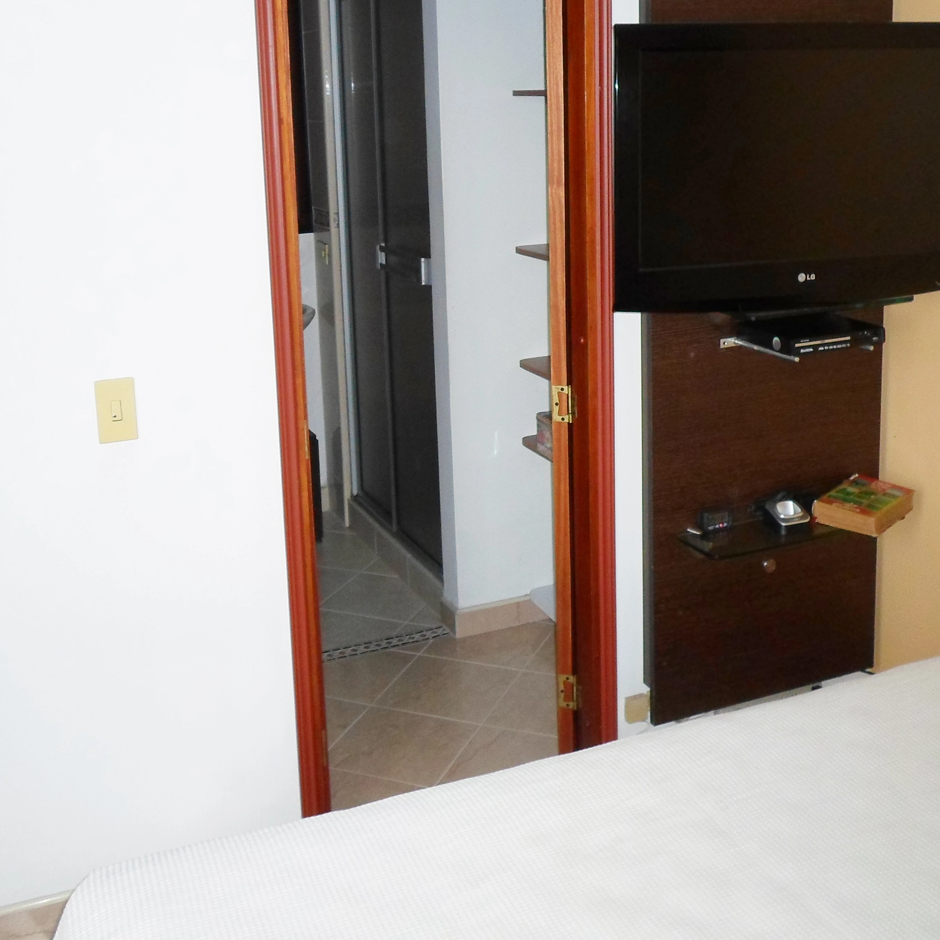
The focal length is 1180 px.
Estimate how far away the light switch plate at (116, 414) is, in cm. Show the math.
Opposite edges: (114, 378), (119, 441)
True size ≈ 11.7 cm
Size in pixels = √((119 − 114)² + (441 − 378)²) = 63 px
Distance from the camera = focal length × true size / size in pixels = 1180 × 11.7 / 63 = 219.1 cm
